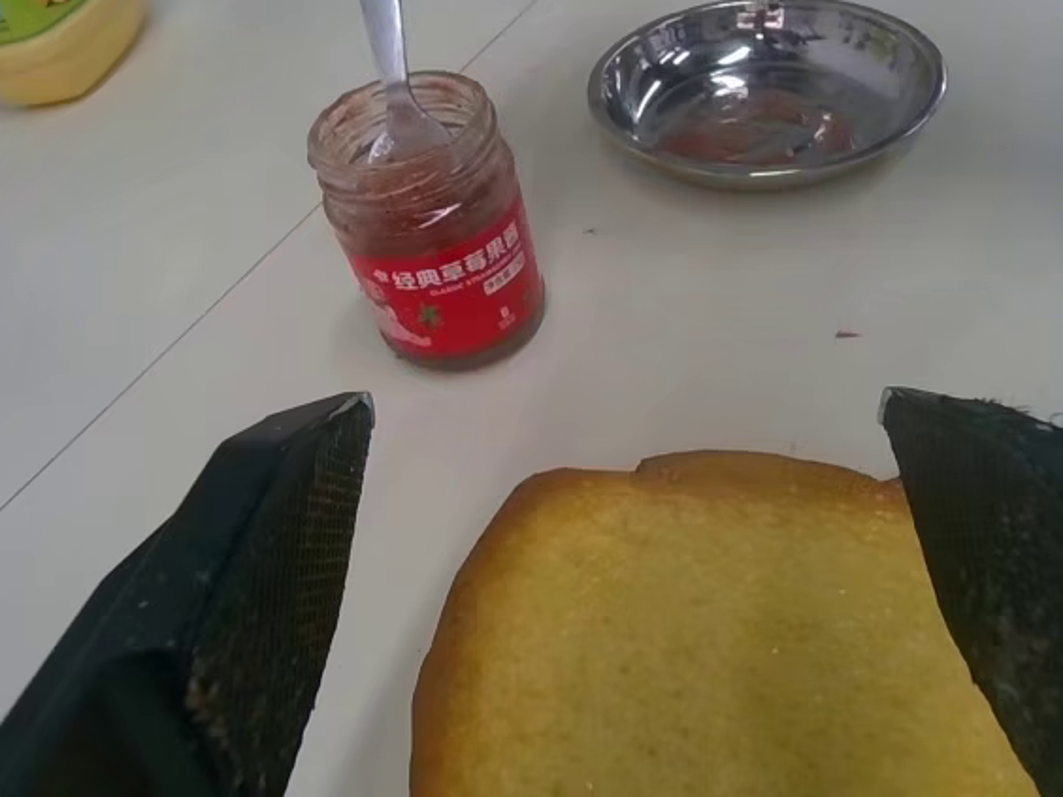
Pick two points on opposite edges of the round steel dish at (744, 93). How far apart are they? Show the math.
Physical size ≈ 14.1 cm
Opposite edges: (588, 93), (943, 93)
Size in pixels = 943 − 588 = 355 px
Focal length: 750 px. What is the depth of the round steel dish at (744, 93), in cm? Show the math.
Distance = focal length × physical size ÷ size in pixels = 750 × 14.1 ÷ 355 = 29.8 cm
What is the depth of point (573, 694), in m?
0.154
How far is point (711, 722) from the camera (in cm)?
14.5
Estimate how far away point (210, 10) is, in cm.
53.1
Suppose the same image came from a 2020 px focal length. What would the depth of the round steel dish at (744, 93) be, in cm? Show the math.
Distance = focal length × physical size ÷ size in pixels = 2020 × 14.1 ÷ 355 = 80.2 cm
